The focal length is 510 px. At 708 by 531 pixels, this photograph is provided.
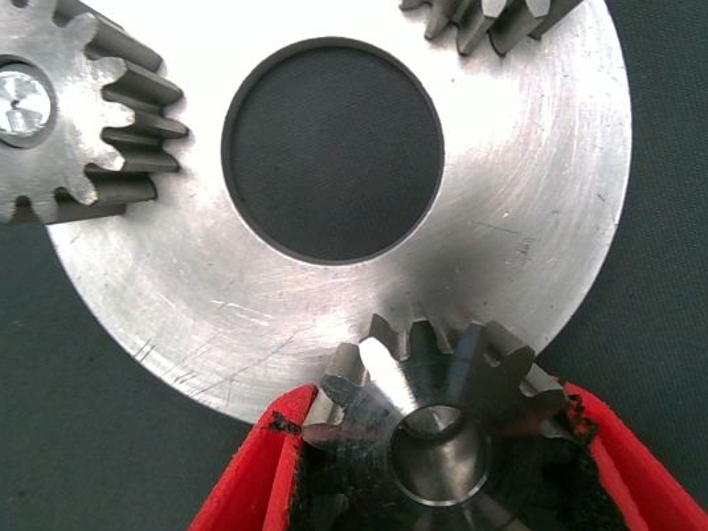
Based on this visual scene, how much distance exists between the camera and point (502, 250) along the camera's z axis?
0.120 m

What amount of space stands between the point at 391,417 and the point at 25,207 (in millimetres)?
78

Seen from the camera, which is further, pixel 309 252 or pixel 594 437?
pixel 309 252

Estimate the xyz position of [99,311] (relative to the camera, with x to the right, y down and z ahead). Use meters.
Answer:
(-0.061, 0.011, 0.126)

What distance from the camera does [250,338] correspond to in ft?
0.413

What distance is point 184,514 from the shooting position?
0.464ft

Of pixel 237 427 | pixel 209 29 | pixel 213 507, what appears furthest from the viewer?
pixel 237 427

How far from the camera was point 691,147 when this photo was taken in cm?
12.0

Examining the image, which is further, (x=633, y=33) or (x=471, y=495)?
(x=633, y=33)

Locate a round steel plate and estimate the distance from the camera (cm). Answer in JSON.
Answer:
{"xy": [524, 219], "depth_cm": 11.8}

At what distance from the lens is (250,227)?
0.400ft

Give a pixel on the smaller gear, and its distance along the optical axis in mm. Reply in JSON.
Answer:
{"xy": [438, 462], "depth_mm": 78}

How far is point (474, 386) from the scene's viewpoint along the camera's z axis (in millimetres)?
74

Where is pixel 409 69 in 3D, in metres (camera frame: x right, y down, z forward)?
(0.013, -0.044, 0.114)

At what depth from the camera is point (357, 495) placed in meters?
0.075

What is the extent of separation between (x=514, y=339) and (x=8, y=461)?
139mm

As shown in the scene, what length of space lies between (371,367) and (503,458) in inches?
0.94

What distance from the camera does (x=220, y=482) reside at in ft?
0.239

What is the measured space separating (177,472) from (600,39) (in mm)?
151
